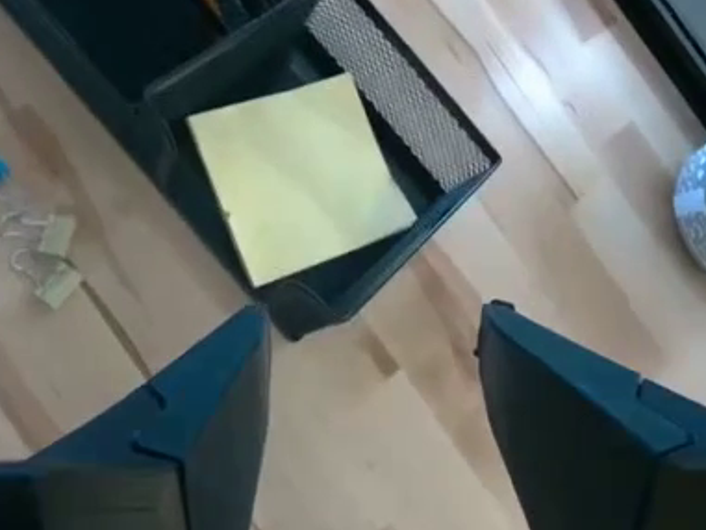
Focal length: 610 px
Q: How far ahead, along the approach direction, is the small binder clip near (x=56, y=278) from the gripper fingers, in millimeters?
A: 106 mm
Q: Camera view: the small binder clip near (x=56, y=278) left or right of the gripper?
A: left
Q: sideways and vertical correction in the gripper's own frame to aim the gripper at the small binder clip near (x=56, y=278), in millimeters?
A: left: 112 mm, down: 40 mm
